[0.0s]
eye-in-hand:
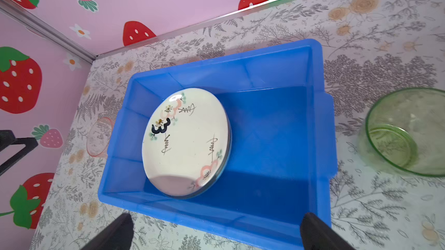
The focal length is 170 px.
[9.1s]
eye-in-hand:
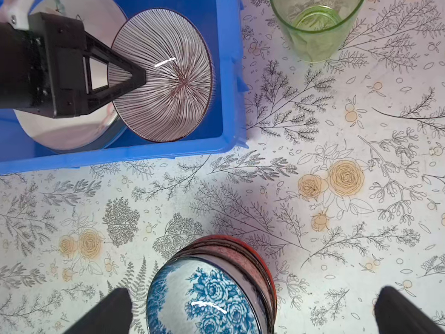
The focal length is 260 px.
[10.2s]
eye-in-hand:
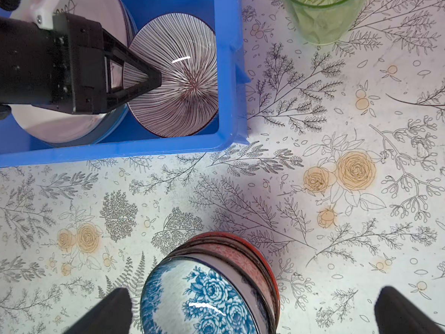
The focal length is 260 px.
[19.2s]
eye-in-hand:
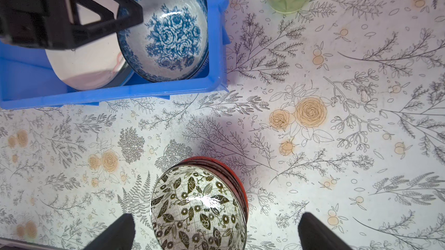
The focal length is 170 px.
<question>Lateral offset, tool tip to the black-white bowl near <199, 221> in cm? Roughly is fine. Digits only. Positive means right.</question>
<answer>-2</answer>
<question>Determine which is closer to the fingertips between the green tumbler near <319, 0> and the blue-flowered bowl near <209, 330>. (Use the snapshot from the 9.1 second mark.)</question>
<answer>blue-flowered bowl</answer>
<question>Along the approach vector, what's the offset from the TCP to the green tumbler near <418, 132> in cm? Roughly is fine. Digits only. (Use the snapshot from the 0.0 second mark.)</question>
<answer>14</answer>
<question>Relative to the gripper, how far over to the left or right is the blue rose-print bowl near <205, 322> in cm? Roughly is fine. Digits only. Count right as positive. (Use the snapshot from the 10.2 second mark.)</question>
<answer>-4</answer>
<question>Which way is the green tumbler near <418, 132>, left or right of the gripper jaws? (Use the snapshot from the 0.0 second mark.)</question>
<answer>right</answer>
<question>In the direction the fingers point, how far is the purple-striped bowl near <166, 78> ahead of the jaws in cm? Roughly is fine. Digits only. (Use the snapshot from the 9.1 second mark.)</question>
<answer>22</answer>
